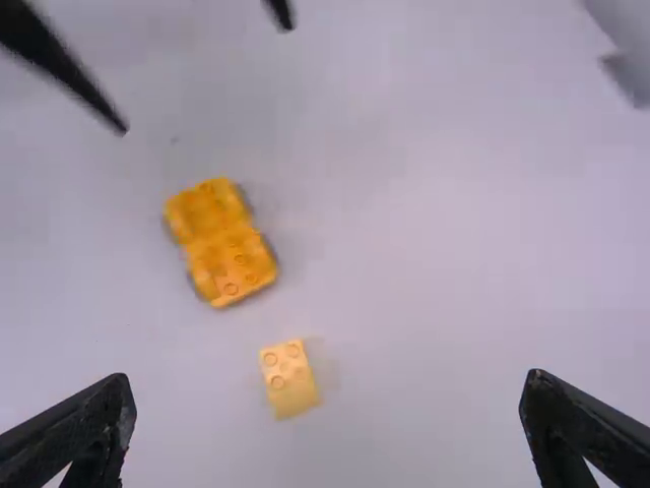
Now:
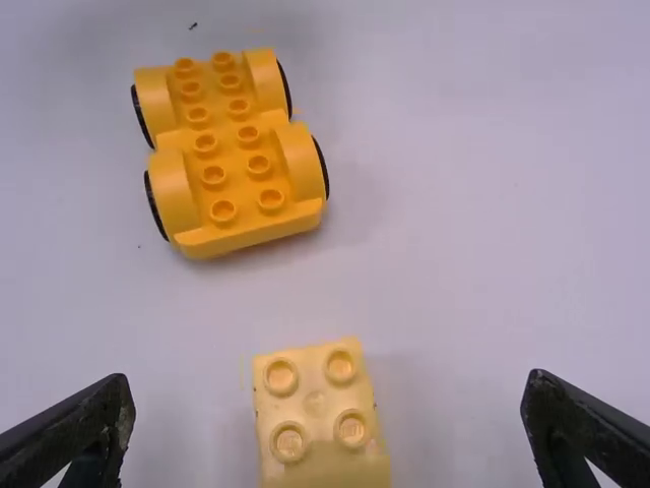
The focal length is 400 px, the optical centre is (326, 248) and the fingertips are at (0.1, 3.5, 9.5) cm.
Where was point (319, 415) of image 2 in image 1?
[287, 370]
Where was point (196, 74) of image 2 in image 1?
[193, 202]
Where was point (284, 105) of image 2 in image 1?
[244, 215]
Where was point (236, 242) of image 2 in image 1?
[238, 299]
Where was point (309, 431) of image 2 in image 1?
[283, 377]
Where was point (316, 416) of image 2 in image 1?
[285, 371]
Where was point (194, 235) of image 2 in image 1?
[219, 300]
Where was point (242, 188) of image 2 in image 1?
[235, 273]
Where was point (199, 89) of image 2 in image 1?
[199, 212]
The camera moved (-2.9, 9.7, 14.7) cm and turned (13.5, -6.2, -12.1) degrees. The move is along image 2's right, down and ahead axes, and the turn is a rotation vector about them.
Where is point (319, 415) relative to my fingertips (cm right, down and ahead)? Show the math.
Same point in image 1: (287, 370)
Lens distortion: small
With the camera's turn undone = (287, 370) rotated by (-13.5, 6.2, 12.1) degrees = (291, 473)
Shift in y = 473 - 415 = 58 px
Pixels from centre = 473 - 248 = 225 px
Depth = (focal length · move down - pixels from centre · move ahead) / shift = (400 · 9.7 - 225 · 14.7) / 58 = (3880 - 3307.5) / 58 = 572.5 / 58 = 9.9 cm
Right of the camera = (x - centre x) · depth / focal length = (319 - 326) · 9.9 / 400 = -0.2 cm
Down from the camera = (y - centre y) · depth / focal length = (415 - 248) · 9.9 / 400 = 4.1 cm
Offset = (right, down, depth) - fingertips = (-0.2, 4.1, 9.9) - (0.1, 3.5, 9.5) = (-0.3, 0.6, 0.4) cm
Between the fingers? yes
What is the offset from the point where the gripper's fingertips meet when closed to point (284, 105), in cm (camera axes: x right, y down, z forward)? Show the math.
Same point in image 1: (244, 215)
Lens distortion: small
With the camera's turn undone = (244, 215) rotated by (-13.5, 6.2, 12.1) degrees = (287, 297)
Shift in y = 297 - 105 = 192 px
Pixels from centre = 297 - 248 = 49 px
Depth = (focal length · move down - pixels from centre · move ahead) / shift = (400 · 9.7 - 49 · 14.7) / 192 = (3880 - 720.3) / 192 = 3159.7 / 192 = 16.5 cm
Right of the camera = (x - centre x) · depth / focal length = (284 - 326) · 16.5 / 400 = -1.7 cm
Down from the camera = (y - centre y) · depth / focal length = (105 - 248) · 16.5 / 400 = -5.9 cm
Offset = (right, down, depth) - fingertips = (-1.7, -5.9, 16.5) - (0.1, 3.5, 9.5) = (-1.8, -9.4, 7.0) cm
Between the fingers? no
